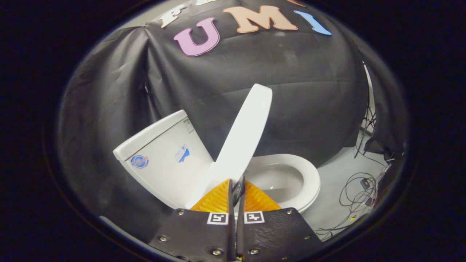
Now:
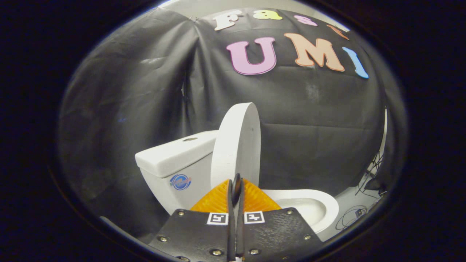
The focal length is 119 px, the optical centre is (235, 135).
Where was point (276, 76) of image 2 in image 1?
[223, 49]
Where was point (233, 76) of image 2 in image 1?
[186, 61]
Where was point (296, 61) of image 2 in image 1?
[238, 30]
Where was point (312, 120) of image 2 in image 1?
[271, 81]
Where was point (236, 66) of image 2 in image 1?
[185, 51]
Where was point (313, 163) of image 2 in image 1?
[286, 125]
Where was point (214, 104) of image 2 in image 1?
[176, 89]
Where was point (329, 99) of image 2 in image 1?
[285, 56]
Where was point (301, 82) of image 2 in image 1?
[250, 46]
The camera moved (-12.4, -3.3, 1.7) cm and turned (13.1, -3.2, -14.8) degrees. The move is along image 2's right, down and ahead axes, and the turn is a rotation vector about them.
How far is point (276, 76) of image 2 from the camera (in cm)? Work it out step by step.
Same point in image 1: (223, 49)
Lens distortion: too large to triangulate
Depth by eye ≈ 49.2 cm
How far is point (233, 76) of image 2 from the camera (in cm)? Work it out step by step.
Same point in image 1: (186, 61)
Lens distortion: too large to triangulate
Depth by eye ≈ 57.3 cm
